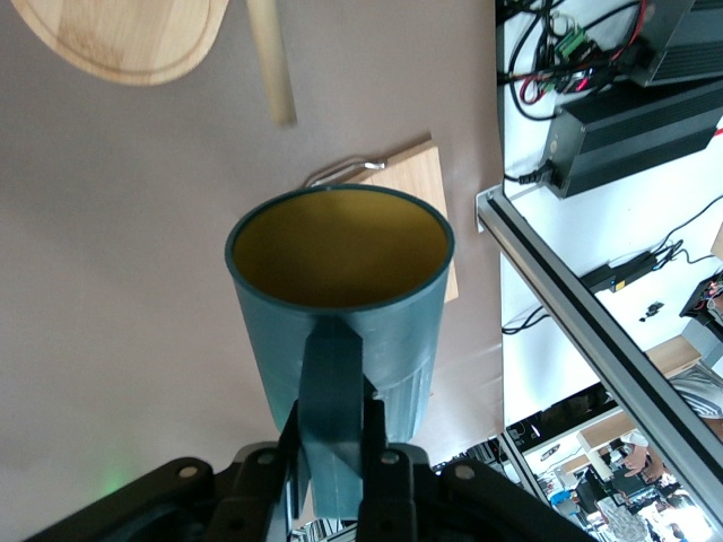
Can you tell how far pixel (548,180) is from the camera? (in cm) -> 61.4 centimeters from the camera.
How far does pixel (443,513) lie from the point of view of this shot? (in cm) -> It's 10.6 centimeters away.
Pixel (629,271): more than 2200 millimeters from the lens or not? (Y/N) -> N
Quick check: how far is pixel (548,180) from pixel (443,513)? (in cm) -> Just about 59.3 centimeters.
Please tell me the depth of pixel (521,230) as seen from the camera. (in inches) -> About 22.4 inches from the camera.
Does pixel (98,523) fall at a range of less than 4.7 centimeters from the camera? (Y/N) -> N
